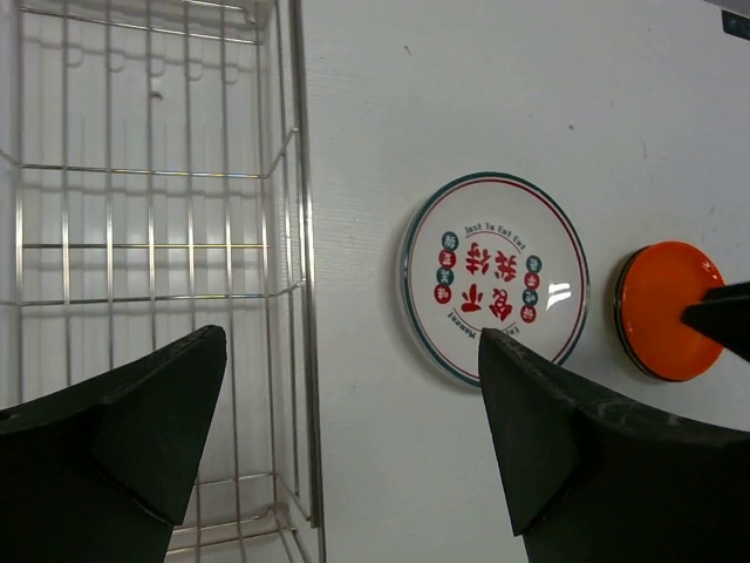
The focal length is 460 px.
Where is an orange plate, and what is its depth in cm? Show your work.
Position in the image: (662, 311)
Endpoints: (667, 380), (670, 241)
Span in the image = √((670 - 667)² + (380 - 241)²) = 139 px
Real span ≈ 15.2 cm
Distance from the camera = focal length × real span / span in the image = 460 × 15.2 / 139 = 50.3 cm
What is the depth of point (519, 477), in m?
0.109
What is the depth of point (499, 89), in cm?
47.8
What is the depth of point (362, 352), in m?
0.402
